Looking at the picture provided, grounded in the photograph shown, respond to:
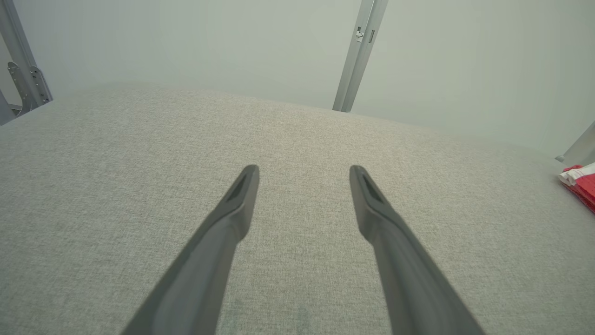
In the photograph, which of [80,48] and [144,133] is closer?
[144,133]

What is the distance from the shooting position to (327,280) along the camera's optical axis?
0.560ft

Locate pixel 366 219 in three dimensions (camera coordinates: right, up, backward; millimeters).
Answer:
(26, -22, -87)

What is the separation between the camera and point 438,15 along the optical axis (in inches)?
23.18

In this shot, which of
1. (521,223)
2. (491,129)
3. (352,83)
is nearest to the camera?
(521,223)

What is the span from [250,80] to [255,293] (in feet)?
2.102

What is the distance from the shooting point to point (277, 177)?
0.242m

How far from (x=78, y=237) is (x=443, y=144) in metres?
0.485

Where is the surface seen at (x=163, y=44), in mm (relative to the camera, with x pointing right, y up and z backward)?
(-364, 320, -593)

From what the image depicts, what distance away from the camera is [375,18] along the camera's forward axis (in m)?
0.590

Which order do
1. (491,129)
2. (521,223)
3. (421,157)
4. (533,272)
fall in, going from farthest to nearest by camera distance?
(491,129) → (421,157) → (521,223) → (533,272)

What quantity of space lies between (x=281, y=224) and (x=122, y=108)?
27.6cm

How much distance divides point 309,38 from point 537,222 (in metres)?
0.600

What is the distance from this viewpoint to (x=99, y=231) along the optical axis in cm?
16.6

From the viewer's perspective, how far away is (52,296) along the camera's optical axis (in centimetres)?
13.0

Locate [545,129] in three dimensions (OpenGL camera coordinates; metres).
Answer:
(0.971, 0.134, -0.835)

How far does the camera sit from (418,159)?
329 mm

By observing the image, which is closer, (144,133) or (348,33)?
(144,133)

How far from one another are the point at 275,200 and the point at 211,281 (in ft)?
0.503

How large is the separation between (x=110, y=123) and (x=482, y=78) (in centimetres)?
97.4

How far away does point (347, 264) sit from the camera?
0.182 metres

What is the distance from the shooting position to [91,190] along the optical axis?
19.1cm

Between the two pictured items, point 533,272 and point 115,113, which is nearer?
point 533,272
